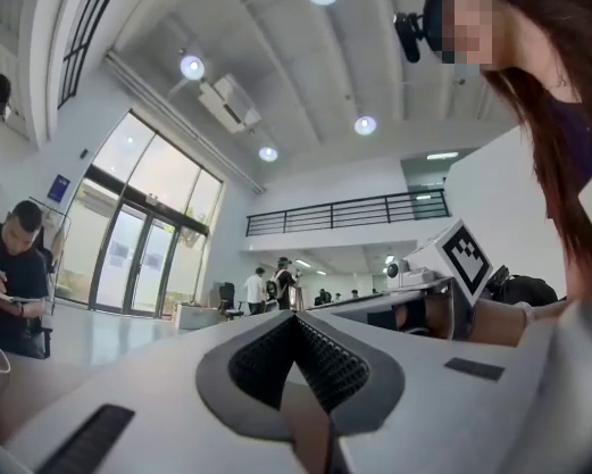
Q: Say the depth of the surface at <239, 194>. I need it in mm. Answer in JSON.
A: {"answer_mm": 5442}
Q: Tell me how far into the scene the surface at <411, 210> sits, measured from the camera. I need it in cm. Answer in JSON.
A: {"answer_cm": 375}
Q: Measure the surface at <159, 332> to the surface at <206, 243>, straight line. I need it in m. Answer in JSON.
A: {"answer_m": 2.55}
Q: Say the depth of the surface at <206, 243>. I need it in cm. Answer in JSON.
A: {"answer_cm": 444}
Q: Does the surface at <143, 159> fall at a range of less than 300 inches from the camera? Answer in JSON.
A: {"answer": true}
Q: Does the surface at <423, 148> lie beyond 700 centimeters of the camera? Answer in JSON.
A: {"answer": false}
